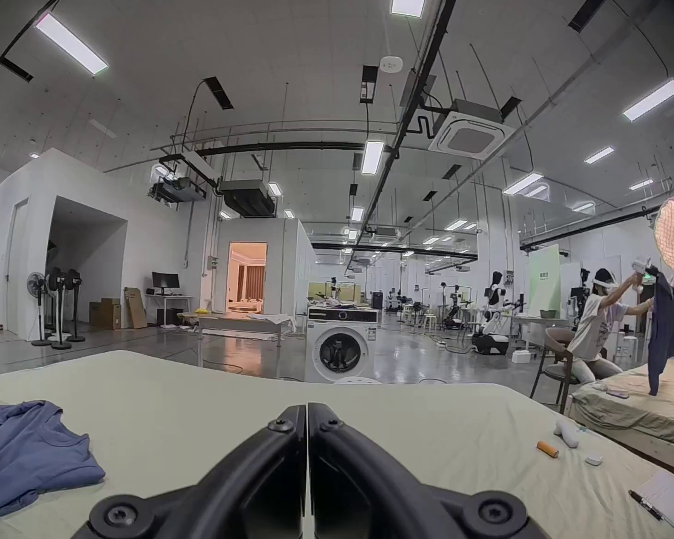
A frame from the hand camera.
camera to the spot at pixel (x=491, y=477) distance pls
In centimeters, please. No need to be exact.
It's about 39 centimeters away.
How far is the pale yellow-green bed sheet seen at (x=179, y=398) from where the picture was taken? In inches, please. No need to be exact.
27 inches or so.
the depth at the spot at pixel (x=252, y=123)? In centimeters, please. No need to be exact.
Depth: 588 centimeters.
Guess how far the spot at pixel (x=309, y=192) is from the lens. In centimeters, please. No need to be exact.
Approximately 910 centimeters.
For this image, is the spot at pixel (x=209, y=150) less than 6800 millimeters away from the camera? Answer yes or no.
yes
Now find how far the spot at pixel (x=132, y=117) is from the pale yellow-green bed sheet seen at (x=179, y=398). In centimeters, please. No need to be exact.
771 centimeters
